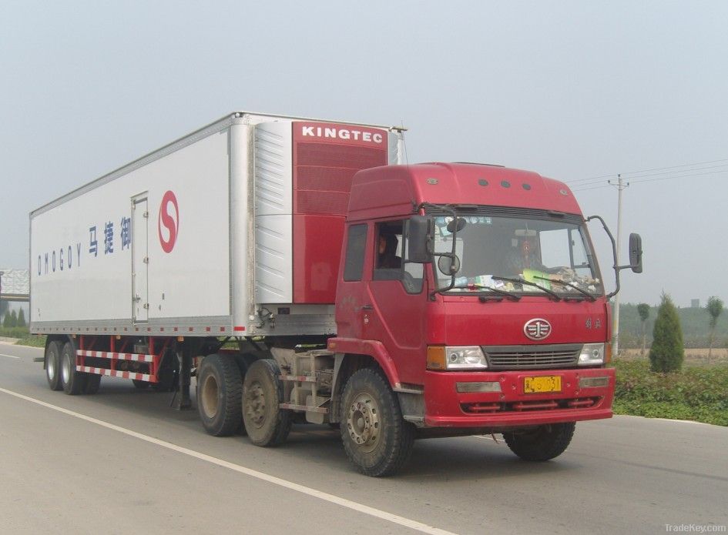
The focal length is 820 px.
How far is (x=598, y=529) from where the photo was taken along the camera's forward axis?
5875 millimetres

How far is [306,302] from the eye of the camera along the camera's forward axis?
9656mm

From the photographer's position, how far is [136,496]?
7113 millimetres

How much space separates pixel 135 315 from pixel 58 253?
4997 millimetres

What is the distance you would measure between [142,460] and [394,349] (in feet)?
10.7

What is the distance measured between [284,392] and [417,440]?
193 cm

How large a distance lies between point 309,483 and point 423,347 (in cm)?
171

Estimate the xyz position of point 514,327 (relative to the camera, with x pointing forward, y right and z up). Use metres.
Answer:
(7.18, 1.32, -0.53)

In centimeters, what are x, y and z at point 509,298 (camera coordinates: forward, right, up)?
(727, 129, -27)

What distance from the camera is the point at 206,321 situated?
1043cm

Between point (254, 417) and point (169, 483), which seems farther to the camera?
point (254, 417)

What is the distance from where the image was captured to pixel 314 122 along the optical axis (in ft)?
32.6

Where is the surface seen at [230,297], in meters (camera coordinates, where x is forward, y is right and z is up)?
(9.80, -1.59, -0.36)

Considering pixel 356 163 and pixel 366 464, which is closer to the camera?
pixel 366 464

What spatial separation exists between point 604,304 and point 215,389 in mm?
5303

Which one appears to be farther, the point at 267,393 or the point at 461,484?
the point at 267,393

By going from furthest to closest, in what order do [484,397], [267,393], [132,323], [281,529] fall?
[132,323], [267,393], [484,397], [281,529]

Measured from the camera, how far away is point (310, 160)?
980 centimetres

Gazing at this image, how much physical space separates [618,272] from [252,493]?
4.14 meters

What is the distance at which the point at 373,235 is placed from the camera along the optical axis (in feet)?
26.4

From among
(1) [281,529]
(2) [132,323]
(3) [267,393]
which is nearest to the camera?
(1) [281,529]

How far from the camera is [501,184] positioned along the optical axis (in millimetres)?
7824

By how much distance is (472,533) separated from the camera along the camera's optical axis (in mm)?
5758
